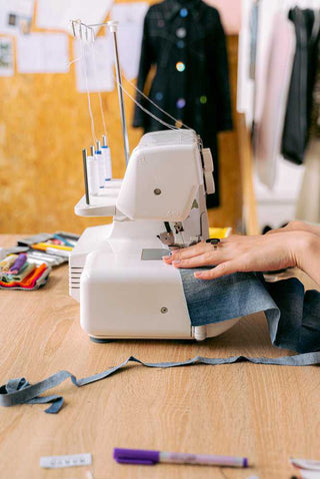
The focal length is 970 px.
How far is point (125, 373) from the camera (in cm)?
192.9
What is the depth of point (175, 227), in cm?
214.5
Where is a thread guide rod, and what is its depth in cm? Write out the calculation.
Position in the image: (120, 92)
Edge pixels: (112, 21), (127, 165)
Span in pixels = √((127 - 112)² + (165 - 21)²) = 145 px
True span ≈ 32.6 cm
Distance = focal length · true span / span in pixels = 970 · 32.6 / 145 = 218.1 cm
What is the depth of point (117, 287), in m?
2.015
